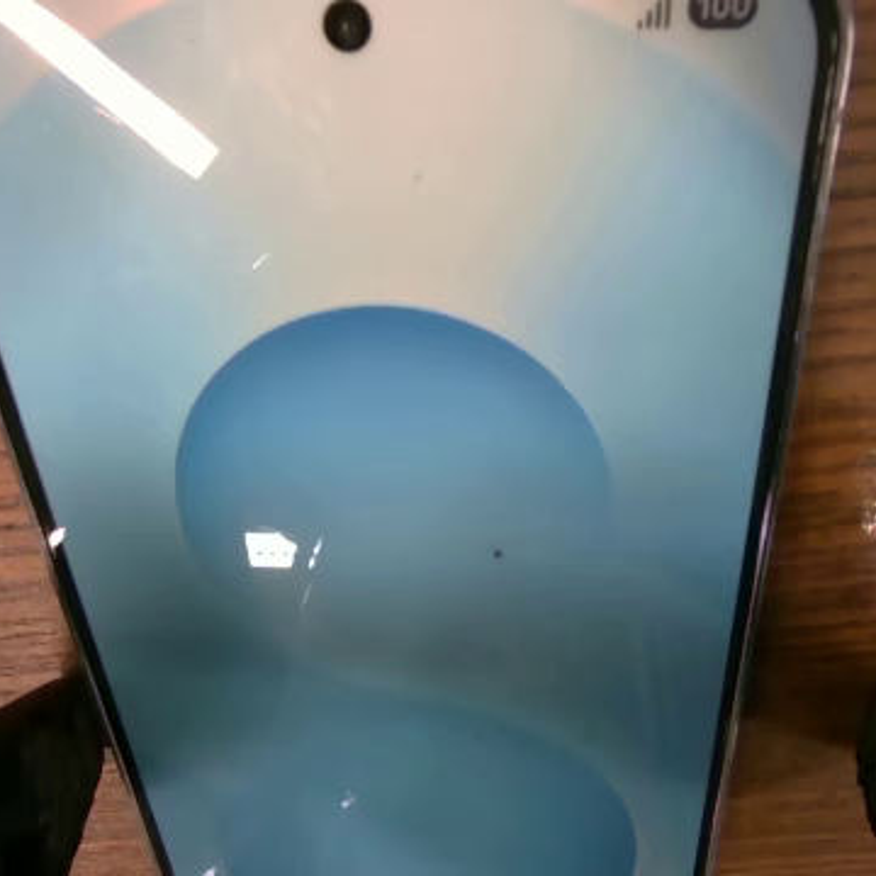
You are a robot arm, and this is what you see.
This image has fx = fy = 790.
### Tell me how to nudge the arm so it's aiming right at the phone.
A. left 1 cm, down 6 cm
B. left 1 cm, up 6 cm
B

